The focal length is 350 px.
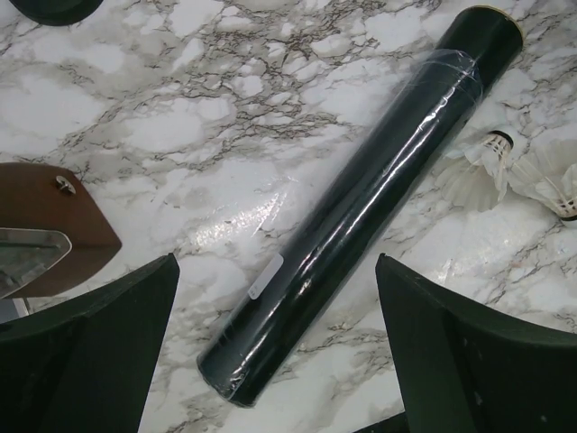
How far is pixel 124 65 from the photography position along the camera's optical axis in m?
0.361

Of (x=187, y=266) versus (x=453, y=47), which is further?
(x=187, y=266)

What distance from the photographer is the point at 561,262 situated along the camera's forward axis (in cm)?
34.7

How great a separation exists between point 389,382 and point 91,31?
1.538 feet

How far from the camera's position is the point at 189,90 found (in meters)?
0.359

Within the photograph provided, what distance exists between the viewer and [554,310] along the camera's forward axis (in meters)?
0.345

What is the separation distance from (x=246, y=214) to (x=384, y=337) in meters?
0.183

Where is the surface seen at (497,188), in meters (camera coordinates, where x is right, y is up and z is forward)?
(0.178, 0.027, 0.302)

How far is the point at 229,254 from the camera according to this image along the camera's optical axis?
0.352 m

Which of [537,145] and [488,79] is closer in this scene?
[488,79]

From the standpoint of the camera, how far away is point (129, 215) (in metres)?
0.355

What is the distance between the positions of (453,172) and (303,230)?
0.543 ft

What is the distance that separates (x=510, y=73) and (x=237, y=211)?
31.0 centimetres

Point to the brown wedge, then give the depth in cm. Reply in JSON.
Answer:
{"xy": [54, 225], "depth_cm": 28.2}

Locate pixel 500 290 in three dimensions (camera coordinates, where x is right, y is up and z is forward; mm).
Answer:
(208, -69, 347)

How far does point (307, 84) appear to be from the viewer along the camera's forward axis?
357 mm

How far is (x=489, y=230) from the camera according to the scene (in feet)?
1.145
